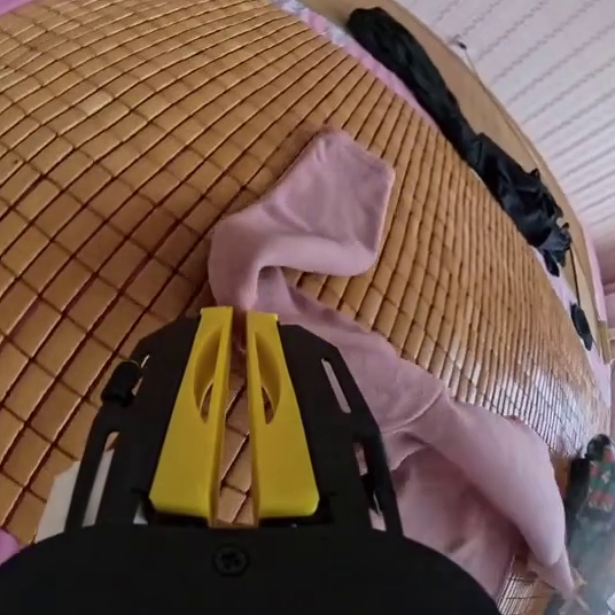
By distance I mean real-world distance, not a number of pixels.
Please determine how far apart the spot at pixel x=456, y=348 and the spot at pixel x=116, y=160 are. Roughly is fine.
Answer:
~460 millimeters
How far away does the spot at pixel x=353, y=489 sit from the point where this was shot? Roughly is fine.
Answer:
~65 millimeters
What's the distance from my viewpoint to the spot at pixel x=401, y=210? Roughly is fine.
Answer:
~441 millimeters
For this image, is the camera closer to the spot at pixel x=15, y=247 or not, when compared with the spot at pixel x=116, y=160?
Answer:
Yes
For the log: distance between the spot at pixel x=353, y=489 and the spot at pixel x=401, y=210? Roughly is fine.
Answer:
~432 millimeters
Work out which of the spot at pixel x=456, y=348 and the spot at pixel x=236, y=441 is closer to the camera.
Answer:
The spot at pixel x=236, y=441
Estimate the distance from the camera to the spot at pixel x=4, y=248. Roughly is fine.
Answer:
~174 millimeters
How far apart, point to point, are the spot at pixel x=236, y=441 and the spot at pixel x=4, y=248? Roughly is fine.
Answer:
~241 millimeters
